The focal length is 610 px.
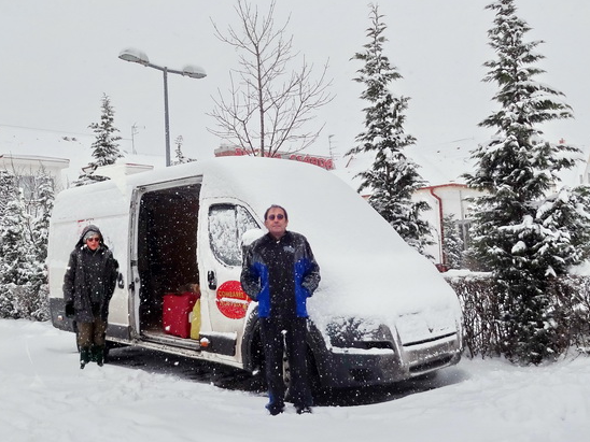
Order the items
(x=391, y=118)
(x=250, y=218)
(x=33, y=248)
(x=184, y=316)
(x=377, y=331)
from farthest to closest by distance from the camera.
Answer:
1. (x=33, y=248)
2. (x=391, y=118)
3. (x=184, y=316)
4. (x=250, y=218)
5. (x=377, y=331)

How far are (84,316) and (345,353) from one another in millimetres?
3905

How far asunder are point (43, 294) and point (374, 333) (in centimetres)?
1125

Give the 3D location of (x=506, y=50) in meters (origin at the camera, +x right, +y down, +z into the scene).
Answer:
(2.78, -2.25, 7.95)

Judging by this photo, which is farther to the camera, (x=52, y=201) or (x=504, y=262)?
(x=52, y=201)

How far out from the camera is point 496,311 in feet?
24.7

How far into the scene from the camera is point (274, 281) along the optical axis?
5.42 metres

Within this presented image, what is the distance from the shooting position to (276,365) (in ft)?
17.9

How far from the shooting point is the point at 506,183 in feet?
26.1

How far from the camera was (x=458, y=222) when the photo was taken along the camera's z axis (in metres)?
28.0

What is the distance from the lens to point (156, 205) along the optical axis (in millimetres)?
9243

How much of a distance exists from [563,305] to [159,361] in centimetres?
539

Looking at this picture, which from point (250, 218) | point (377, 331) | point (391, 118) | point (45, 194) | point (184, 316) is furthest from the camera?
point (45, 194)

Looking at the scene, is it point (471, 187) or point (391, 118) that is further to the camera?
point (391, 118)

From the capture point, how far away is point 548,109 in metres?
7.81

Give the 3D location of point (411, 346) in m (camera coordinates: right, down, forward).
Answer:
(1.08, 1.17, 5.63)

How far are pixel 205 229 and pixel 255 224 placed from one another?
2.66ft

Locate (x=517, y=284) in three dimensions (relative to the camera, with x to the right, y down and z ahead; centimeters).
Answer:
(276, 79, 752)

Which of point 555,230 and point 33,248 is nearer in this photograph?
point 555,230

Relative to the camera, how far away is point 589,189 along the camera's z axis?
302 inches

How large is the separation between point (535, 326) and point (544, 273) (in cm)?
70

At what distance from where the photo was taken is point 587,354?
6.98m

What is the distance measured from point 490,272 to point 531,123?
80.0 inches
